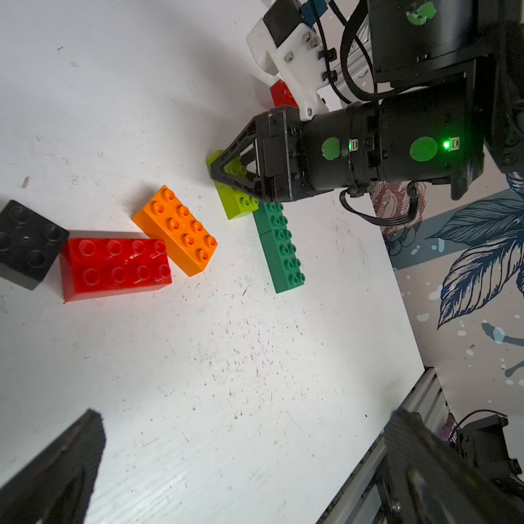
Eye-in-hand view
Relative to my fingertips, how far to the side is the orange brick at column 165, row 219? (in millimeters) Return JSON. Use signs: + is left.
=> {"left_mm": 59}
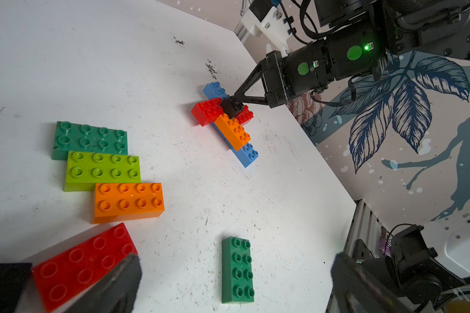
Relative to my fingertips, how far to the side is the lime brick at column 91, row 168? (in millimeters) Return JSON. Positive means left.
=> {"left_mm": 141}
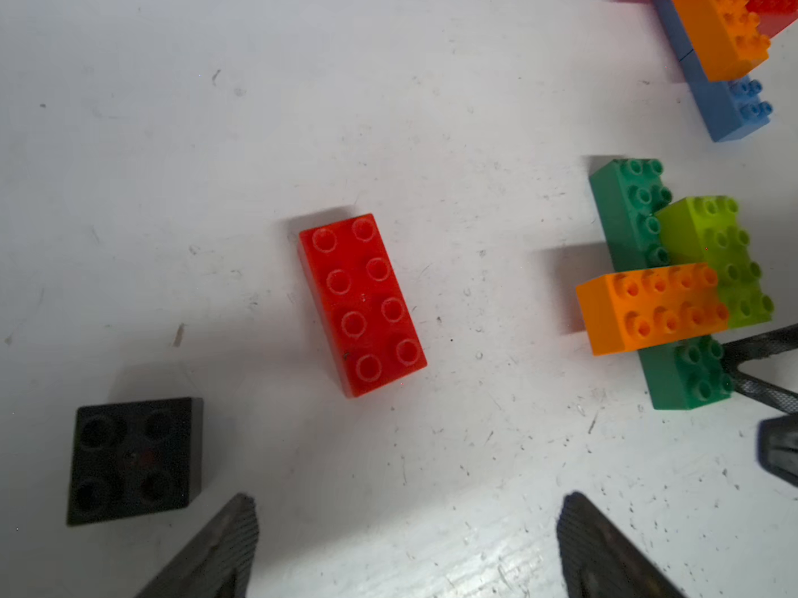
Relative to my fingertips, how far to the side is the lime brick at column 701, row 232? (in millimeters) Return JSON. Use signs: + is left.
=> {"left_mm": -144}
